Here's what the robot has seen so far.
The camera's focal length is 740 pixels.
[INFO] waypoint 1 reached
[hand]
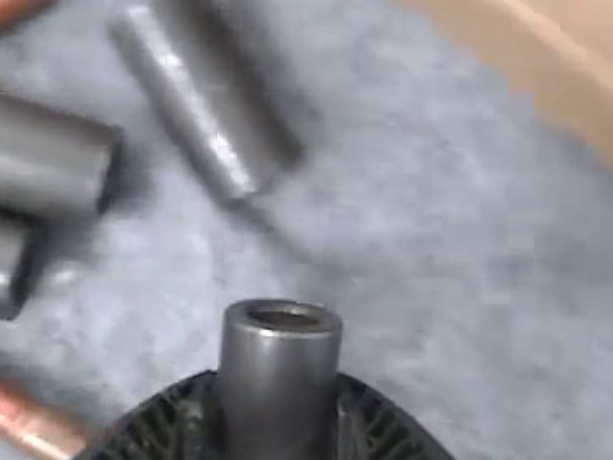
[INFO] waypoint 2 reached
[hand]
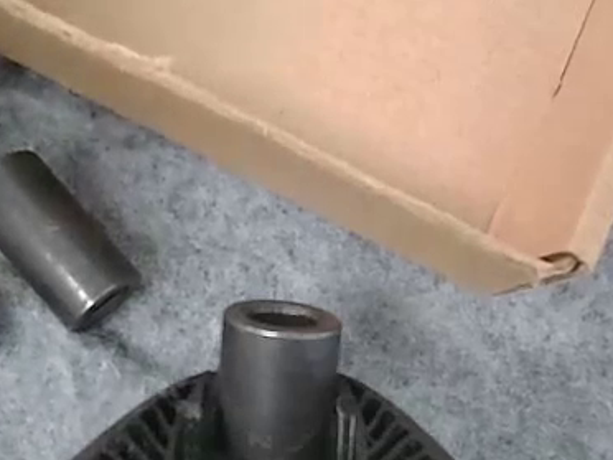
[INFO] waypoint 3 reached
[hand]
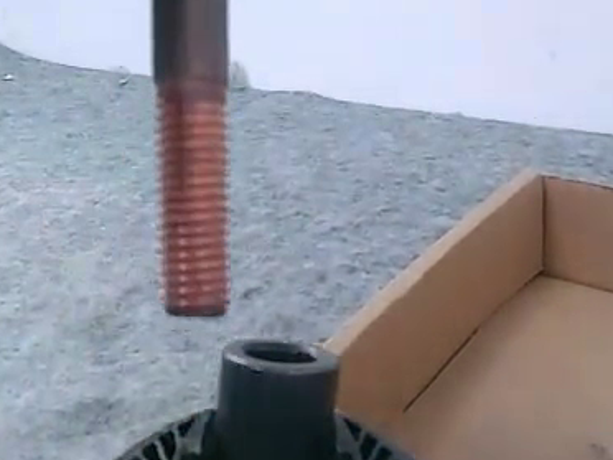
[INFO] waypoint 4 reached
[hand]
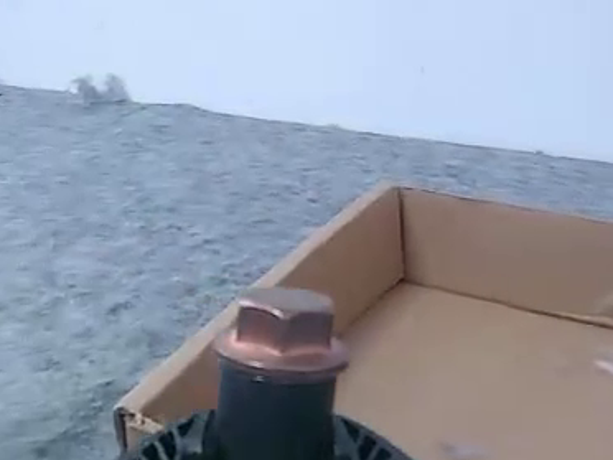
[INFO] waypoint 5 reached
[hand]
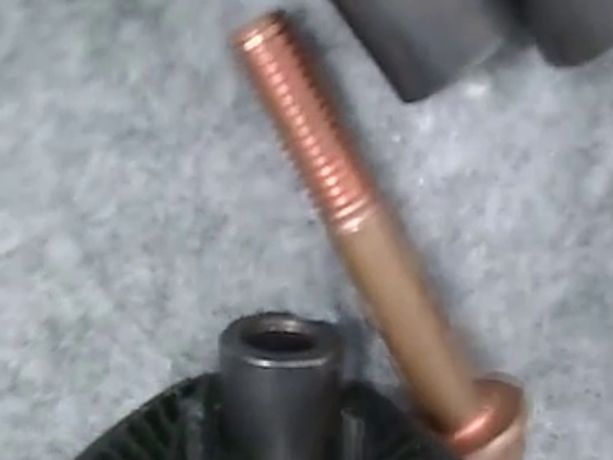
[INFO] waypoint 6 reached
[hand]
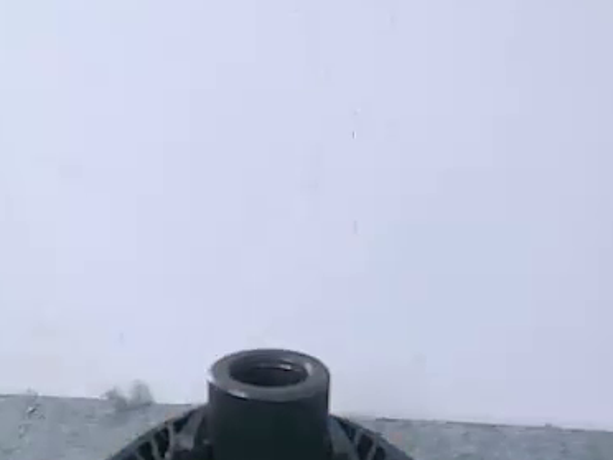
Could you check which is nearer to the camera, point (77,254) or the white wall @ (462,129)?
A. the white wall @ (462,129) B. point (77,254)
A
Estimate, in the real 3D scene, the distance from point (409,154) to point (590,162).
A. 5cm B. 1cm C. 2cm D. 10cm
D
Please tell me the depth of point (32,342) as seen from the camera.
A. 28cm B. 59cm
B
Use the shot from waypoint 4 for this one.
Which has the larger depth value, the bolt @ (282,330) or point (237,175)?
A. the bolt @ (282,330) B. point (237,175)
B
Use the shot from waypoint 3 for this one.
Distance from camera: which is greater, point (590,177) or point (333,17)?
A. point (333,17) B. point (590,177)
A
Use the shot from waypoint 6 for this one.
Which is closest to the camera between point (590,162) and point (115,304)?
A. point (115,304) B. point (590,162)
B
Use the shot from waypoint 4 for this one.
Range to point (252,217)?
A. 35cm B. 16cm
A
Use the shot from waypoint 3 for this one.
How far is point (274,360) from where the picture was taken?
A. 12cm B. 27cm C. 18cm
A
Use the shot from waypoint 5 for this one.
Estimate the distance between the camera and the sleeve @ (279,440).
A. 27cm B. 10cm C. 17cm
B
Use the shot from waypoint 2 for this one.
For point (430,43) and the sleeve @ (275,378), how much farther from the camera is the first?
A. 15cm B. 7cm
B
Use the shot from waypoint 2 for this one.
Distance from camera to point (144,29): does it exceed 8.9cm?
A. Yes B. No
A
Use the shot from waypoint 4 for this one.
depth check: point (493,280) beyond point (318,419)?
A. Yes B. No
A
